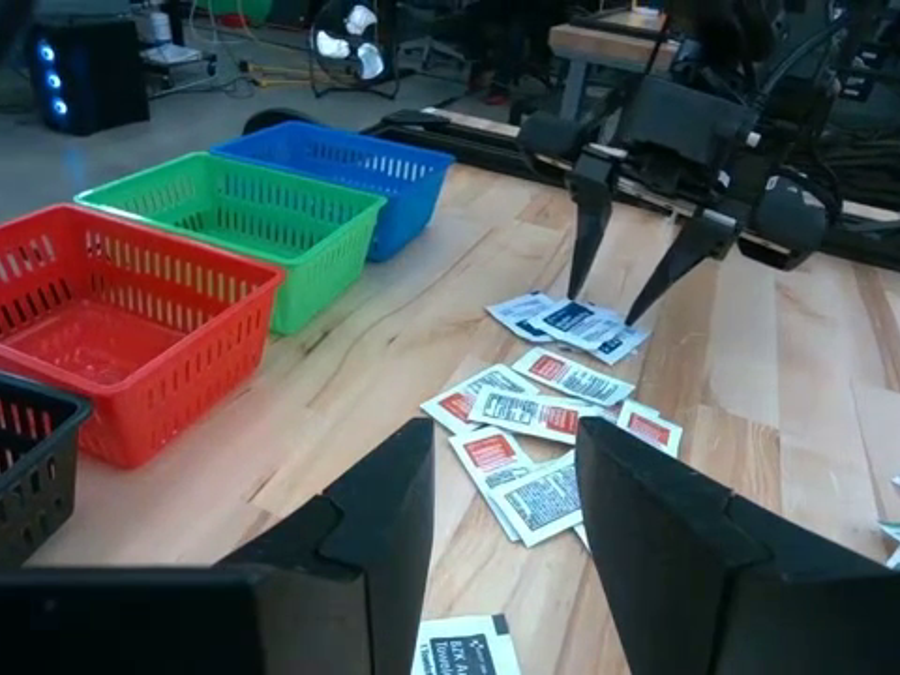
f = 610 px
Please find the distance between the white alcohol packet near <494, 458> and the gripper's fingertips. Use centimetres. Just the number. 18.1
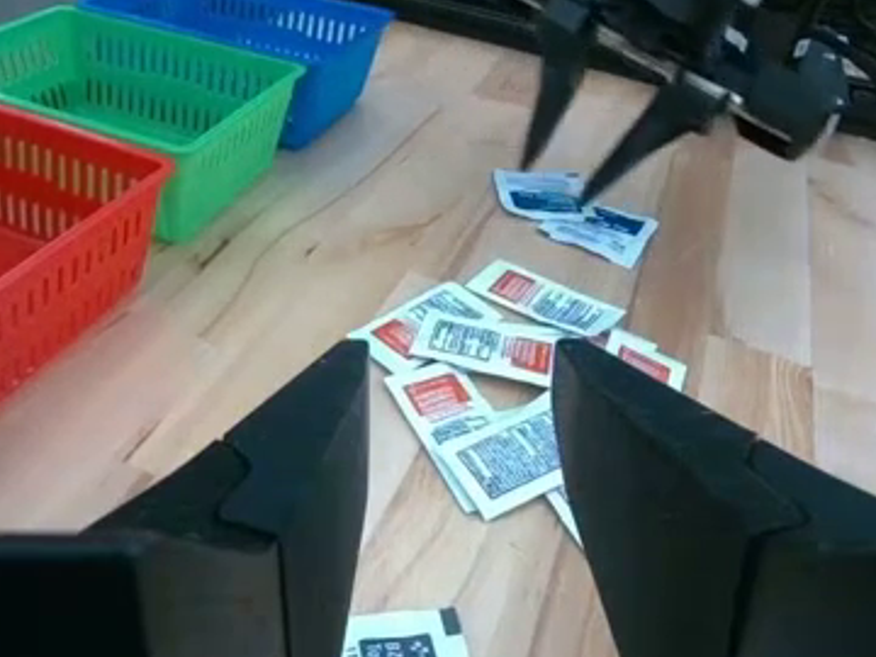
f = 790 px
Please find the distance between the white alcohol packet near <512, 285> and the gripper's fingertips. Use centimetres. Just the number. 24.9
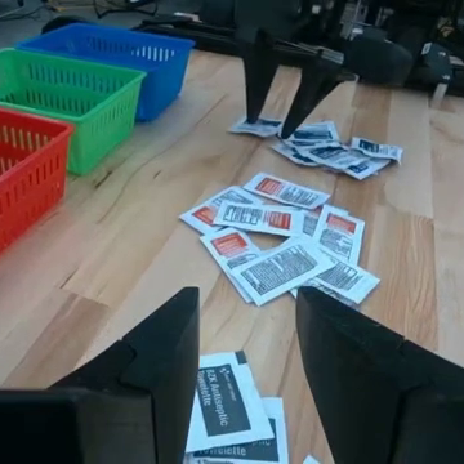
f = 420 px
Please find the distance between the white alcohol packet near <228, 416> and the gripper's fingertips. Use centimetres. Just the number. 10.2
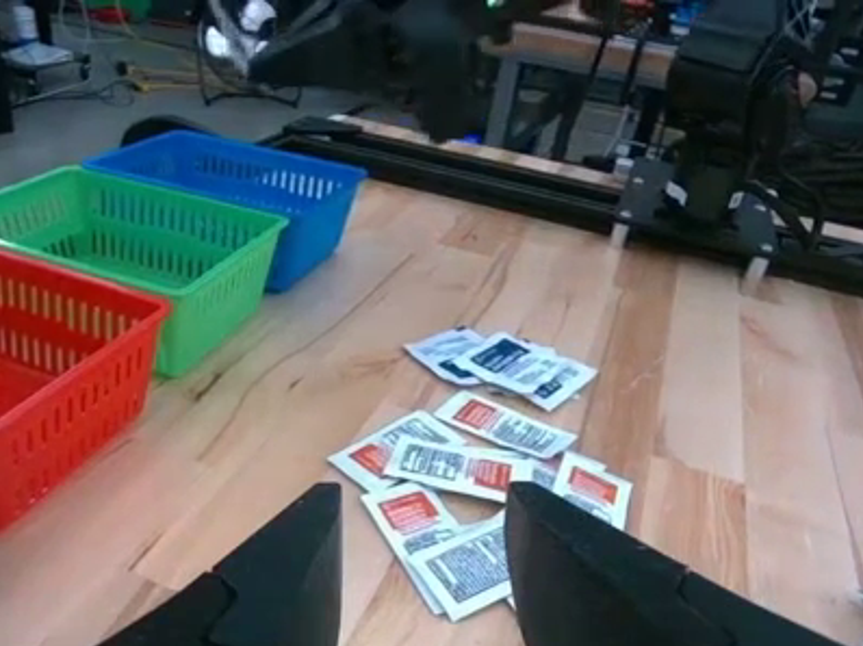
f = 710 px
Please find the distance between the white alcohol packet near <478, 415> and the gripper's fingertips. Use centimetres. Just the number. 24.7
